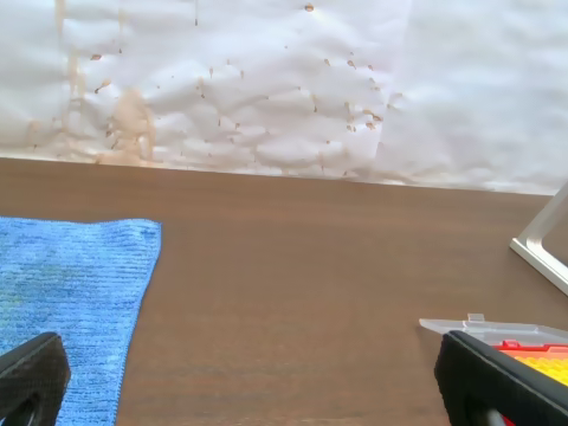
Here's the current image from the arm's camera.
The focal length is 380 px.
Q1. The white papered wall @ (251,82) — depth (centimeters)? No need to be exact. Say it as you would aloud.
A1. fifty-seven centimetres

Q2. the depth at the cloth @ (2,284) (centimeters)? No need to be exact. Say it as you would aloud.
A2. thirty-two centimetres

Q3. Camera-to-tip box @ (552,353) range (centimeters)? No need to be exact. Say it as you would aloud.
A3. twenty-seven centimetres

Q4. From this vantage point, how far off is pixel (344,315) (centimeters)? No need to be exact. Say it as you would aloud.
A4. thirty-seven centimetres

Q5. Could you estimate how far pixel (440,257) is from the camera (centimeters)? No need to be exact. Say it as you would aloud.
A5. forty-nine centimetres

